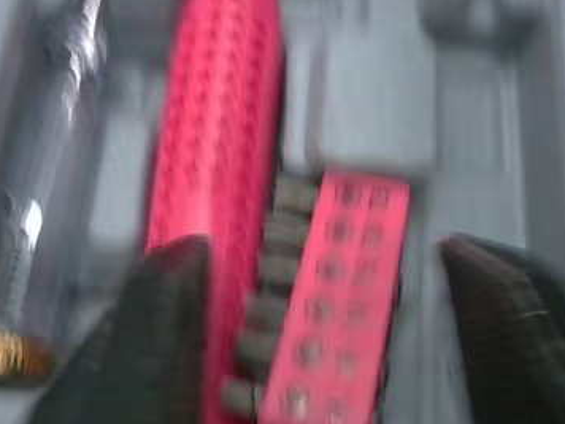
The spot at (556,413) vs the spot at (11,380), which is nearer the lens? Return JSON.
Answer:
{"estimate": "spot at (556,413)"}
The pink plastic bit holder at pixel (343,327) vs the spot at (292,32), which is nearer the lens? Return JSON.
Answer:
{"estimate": "pink plastic bit holder at pixel (343,327)"}
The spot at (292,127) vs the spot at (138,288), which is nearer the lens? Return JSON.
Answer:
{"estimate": "spot at (138,288)"}
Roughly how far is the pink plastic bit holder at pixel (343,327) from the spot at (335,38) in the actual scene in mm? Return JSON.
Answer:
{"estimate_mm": 60}
